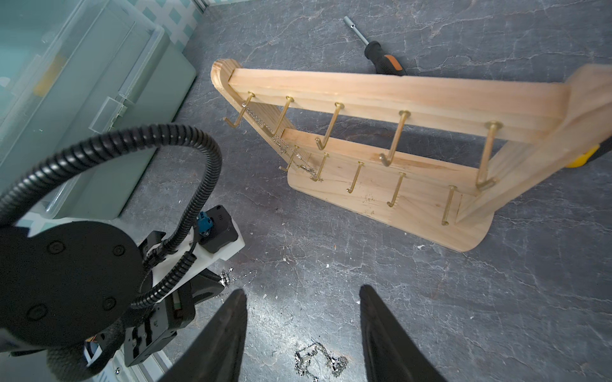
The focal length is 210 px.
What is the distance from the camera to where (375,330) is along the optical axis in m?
0.072

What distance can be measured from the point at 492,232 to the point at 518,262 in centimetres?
3.2

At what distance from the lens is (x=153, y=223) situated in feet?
1.491

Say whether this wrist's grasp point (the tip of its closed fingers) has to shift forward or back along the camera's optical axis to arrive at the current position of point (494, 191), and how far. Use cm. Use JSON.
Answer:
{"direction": "forward", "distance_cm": 5.0}

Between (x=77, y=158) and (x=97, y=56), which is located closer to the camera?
(x=77, y=158)

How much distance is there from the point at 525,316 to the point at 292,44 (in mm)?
514

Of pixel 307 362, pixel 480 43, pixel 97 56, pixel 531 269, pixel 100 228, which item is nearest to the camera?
pixel 100 228

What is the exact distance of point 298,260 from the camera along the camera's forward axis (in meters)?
0.303

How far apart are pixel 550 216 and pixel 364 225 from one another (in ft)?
0.595

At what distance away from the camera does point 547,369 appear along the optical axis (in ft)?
0.610

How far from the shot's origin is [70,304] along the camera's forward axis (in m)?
0.111

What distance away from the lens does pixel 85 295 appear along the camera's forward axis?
0.380 ft

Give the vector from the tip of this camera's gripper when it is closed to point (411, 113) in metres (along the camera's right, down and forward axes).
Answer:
(0.065, -0.090, 0.032)

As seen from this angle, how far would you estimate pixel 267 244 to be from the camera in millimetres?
331

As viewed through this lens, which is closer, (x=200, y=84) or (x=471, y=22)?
(x=471, y=22)

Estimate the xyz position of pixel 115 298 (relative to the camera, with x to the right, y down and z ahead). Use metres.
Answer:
(-0.109, 0.062, 0.126)

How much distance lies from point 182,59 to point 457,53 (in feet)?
1.829

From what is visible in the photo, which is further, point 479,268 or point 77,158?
point 479,268

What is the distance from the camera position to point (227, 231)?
20.6 cm

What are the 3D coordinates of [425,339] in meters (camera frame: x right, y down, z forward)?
(0.130, 0.151, 0.223)

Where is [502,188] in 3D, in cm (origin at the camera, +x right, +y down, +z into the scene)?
(13.1, 0.2, 13.9)

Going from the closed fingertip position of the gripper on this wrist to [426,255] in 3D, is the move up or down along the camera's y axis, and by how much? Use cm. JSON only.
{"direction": "down", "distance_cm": 2.5}

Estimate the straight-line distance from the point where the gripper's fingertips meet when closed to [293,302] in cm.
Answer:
21.6

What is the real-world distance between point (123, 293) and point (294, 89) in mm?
164

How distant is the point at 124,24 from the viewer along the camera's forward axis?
425mm

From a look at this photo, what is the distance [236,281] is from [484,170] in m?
0.332

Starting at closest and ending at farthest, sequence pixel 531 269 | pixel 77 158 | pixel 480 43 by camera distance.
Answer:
pixel 77 158, pixel 531 269, pixel 480 43
